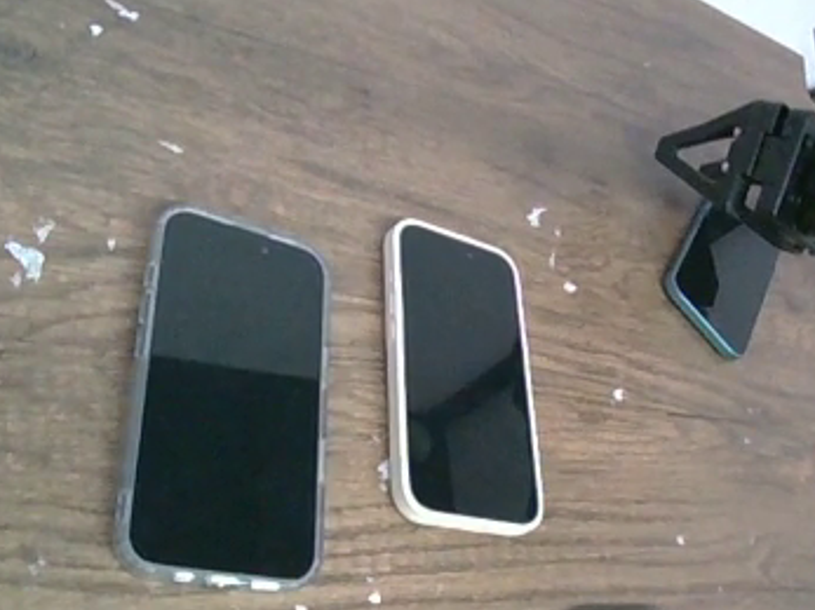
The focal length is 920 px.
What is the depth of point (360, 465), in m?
0.387
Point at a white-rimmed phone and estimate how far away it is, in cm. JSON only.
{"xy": [463, 374], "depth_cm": 42.7}
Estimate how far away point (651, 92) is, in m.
0.668
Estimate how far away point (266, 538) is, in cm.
33.8
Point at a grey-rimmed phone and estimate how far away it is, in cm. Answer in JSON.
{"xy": [228, 397], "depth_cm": 35.1}
